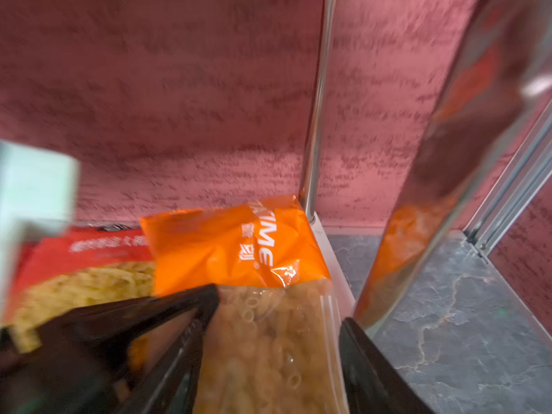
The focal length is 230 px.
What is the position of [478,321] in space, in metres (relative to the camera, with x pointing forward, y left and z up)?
(0.299, -0.248, -0.131)

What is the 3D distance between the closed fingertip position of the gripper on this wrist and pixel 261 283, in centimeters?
7.9

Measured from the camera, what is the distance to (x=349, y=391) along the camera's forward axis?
0.083 metres

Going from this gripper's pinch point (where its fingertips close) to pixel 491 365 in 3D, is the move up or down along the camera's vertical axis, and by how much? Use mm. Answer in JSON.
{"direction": "down", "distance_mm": 112}

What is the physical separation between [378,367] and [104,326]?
110 mm

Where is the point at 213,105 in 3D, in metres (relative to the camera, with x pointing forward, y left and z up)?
(0.305, 0.084, 0.127)

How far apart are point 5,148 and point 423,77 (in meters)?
0.367

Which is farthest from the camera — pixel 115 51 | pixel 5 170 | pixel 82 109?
pixel 82 109

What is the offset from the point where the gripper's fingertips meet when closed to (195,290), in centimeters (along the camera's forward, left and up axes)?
(4.9, 4.6, 0.0)

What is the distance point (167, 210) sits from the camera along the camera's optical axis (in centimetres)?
42.6

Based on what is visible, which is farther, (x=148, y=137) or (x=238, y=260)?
(x=148, y=137)

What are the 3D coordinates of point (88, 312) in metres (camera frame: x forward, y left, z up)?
(0.112, 0.092, -0.048)

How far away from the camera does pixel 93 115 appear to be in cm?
31.4

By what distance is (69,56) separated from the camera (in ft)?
0.884

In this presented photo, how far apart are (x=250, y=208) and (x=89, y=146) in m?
0.303

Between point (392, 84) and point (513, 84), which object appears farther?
point (392, 84)

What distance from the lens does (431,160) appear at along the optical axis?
10.4 cm

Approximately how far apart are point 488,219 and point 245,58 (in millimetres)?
445

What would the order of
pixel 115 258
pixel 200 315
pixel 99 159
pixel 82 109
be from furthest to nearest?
pixel 99 159 > pixel 82 109 > pixel 115 258 > pixel 200 315

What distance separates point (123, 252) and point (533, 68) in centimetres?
28.1

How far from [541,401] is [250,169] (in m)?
0.400

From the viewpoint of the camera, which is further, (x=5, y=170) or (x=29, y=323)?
(x=29, y=323)

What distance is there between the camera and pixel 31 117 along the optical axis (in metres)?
0.318

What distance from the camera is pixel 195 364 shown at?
87 mm

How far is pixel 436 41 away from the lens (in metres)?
0.265

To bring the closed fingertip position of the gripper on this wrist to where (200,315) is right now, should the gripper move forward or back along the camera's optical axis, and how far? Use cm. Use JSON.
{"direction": "forward", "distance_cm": 4.9}

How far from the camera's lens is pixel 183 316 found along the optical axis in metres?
0.135
